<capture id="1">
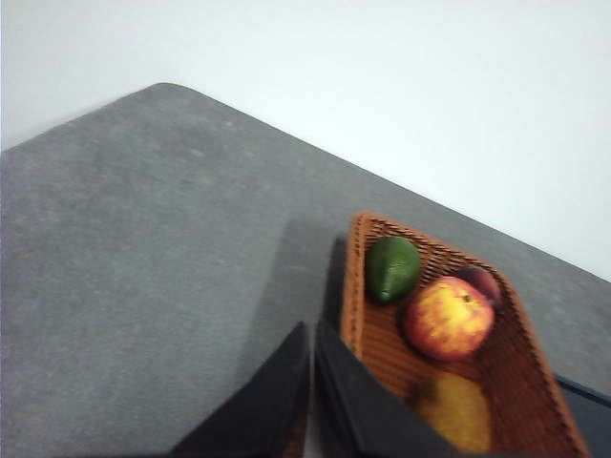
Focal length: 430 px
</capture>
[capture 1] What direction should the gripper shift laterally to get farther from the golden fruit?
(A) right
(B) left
B
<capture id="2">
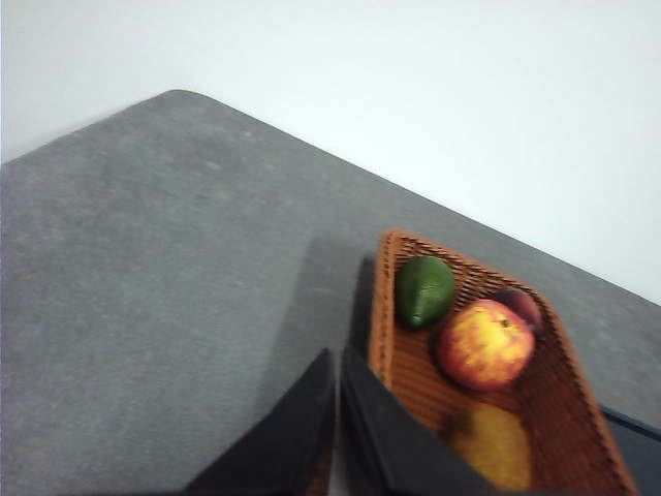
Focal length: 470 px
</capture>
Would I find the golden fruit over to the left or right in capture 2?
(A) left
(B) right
B
